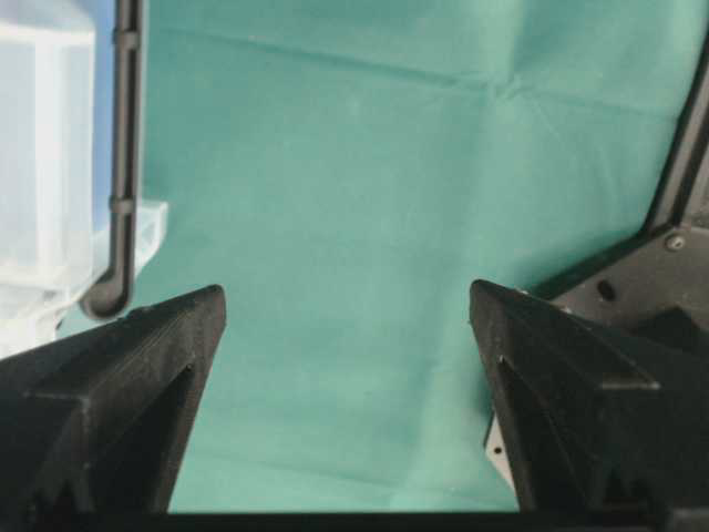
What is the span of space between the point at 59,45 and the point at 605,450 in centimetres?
16.2

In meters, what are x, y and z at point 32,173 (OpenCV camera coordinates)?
(-0.087, -0.028, 0.197)

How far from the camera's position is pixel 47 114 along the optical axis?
0.192 metres

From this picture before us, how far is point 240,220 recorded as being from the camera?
1.243 feet

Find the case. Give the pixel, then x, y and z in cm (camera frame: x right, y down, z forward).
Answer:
(44, 165), at (-8.4, -3.0, 19.8)

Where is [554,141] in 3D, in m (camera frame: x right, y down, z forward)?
(0.101, -0.067, 0.357)

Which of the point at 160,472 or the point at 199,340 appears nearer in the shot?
the point at 160,472

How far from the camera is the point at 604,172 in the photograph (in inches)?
14.23

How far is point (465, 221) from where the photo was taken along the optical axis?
37.4 cm

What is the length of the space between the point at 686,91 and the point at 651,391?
0.300 m

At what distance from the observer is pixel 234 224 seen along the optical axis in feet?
1.247

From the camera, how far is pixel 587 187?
365 millimetres

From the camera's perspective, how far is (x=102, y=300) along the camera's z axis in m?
0.277

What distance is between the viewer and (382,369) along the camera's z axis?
0.409 metres

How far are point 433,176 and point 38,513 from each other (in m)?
0.307

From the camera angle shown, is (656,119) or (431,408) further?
(431,408)

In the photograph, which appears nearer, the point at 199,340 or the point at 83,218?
the point at 199,340

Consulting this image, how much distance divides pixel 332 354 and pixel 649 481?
0.327 meters
